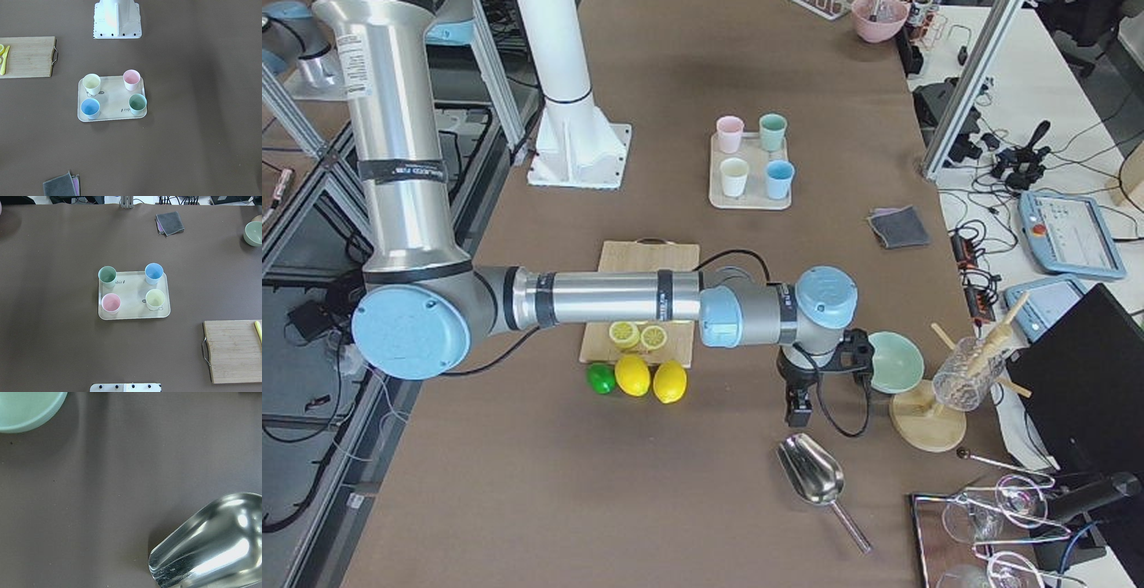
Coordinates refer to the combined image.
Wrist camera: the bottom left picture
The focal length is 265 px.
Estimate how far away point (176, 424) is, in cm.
30.6
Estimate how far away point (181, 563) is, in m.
0.29
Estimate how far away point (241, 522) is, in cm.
27.9
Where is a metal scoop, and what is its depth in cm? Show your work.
Position in the image: (223, 547)
Edges: (218, 498), (248, 586)
Size in pixels = sqrt((248 - 218)^2 + (586 - 498)^2) = 93 px
True size: about 9.7 cm
Distance from the camera = focal length * true size / size in pixels = 265 * 9.7 / 93 = 27.6 cm
